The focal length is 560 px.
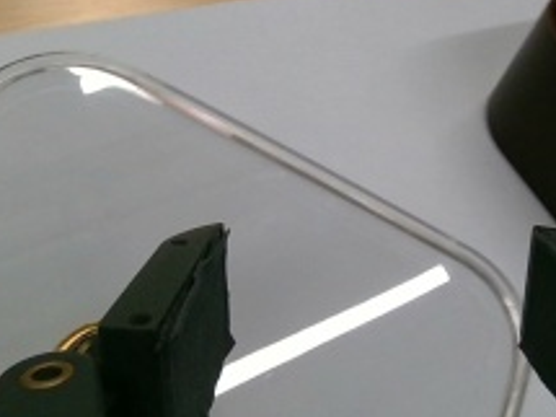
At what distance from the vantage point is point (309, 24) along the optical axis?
12.92 inches

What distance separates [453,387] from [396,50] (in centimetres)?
19.9

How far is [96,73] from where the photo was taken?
28.0 centimetres

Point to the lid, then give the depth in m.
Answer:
[42, 221], 0.232 m

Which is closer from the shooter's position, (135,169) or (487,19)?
(135,169)

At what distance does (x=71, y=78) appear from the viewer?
27.6 cm

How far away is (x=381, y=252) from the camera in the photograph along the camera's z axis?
24.9cm

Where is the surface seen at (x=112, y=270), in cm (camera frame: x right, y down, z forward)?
(-6.4, 2.4, 22.4)

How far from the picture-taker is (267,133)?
0.909 ft

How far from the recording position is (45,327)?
0.208 metres

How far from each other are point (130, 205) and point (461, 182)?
16.0 centimetres

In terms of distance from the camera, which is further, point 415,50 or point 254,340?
point 415,50

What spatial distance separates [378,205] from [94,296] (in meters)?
0.130

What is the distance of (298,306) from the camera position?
0.228m

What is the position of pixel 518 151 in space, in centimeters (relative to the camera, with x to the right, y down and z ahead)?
(12.6, -3.0, 28.5)

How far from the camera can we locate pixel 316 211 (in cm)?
25.6

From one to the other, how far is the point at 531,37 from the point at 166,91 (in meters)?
0.182
